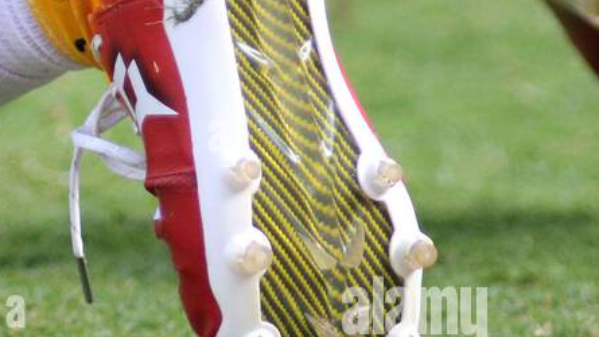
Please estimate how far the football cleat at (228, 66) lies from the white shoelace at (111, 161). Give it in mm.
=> About 90 millimetres, straight-line.
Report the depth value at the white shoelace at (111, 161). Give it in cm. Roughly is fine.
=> It's about 144 centimetres away.
